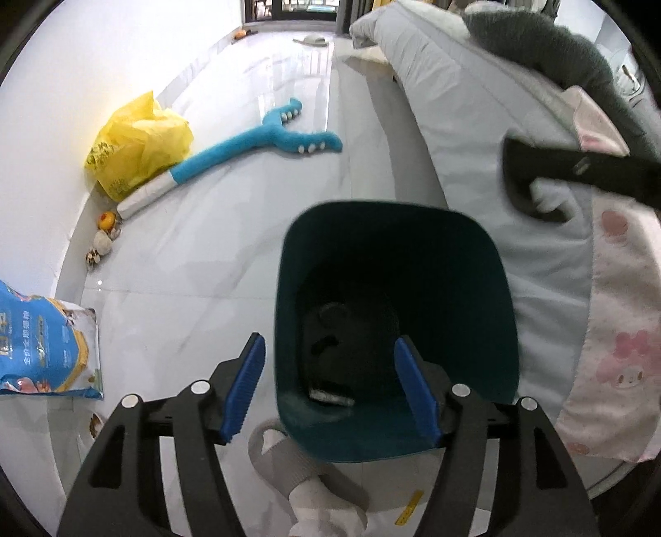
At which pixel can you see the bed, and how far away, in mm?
[471, 151], 295 mm

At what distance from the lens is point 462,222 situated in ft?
0.790

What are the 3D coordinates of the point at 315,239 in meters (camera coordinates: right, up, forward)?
(-0.014, 0.036, 0.264)

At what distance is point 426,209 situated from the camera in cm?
23.7

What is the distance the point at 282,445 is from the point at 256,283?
303 mm

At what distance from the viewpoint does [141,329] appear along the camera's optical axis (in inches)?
16.56

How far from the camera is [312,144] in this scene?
24.12 inches

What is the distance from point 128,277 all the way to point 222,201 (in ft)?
0.969

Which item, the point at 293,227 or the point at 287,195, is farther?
the point at 287,195

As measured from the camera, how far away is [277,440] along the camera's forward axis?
0.343m

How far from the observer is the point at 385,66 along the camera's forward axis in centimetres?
94.8

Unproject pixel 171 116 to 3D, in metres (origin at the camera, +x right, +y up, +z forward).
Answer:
(-0.470, 0.471, 0.542)

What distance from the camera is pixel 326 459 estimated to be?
142 mm

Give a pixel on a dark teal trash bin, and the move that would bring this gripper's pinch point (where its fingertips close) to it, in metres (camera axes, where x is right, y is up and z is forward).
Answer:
[502, 298], offset (0.181, 0.010, 0.089)

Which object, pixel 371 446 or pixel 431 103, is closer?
pixel 371 446

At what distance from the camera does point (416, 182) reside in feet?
2.056

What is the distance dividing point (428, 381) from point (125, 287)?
0.623m

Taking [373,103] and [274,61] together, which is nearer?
[373,103]

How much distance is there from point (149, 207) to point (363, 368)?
0.634 m
